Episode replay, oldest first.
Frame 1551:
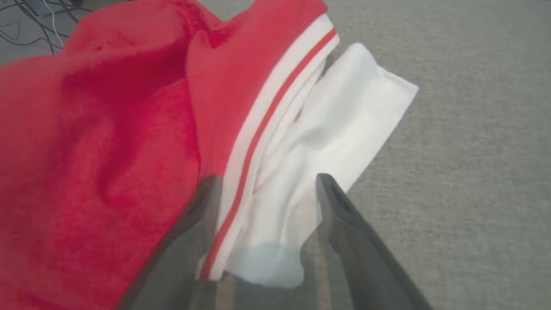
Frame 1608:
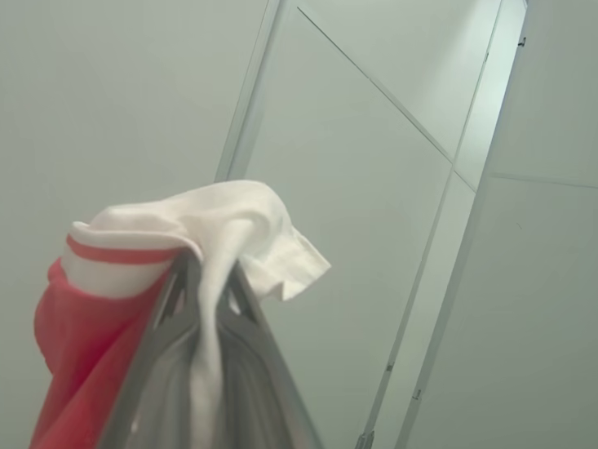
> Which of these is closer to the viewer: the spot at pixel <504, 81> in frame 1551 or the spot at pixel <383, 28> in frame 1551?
spot at pixel <504, 81> in frame 1551
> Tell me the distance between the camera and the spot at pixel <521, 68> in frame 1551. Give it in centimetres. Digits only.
12.3
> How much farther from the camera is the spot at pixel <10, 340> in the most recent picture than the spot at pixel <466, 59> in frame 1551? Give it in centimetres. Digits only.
34.4
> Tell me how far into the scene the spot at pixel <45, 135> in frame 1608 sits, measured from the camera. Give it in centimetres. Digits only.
45.9
